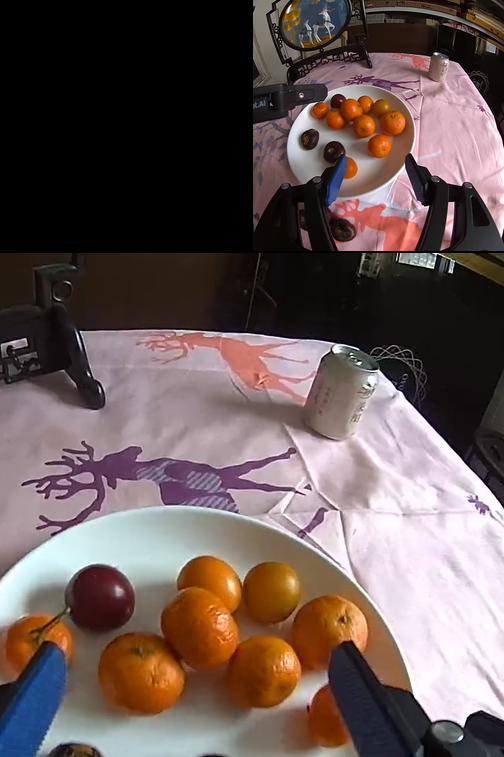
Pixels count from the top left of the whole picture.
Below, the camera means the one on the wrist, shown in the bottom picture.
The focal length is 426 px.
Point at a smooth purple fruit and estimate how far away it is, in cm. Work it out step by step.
Pixel: (99, 596)
Endpoints: (66, 598), (135, 598)
Size in the image = 135 - 66 = 69 px
Real size ~ 3.9 cm
Distance = focal length * real size / size in the image = 426 * 3.9 / 69 = 24.1 cm
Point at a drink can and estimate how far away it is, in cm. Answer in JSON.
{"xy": [341, 390], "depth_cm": 38.9}
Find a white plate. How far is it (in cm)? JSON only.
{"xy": [128, 535], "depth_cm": 26.9}
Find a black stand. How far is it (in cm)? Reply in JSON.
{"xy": [55, 293], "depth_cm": 36.3}
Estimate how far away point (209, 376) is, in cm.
47.5
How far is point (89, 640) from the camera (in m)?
0.238
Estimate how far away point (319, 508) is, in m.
0.342
